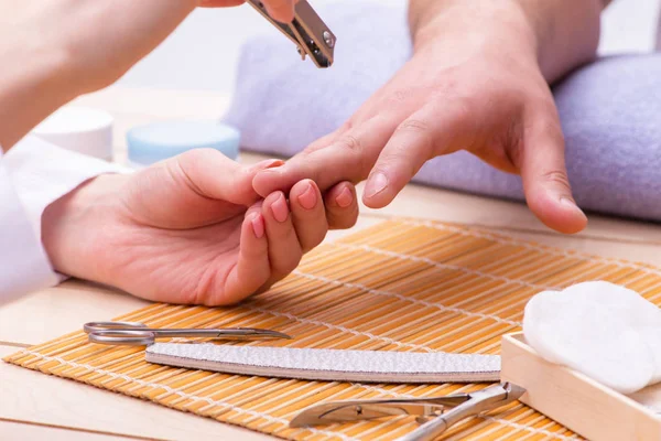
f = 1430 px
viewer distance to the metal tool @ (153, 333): 65.0cm
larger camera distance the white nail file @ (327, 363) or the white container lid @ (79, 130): The white container lid
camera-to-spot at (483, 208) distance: 89.6cm
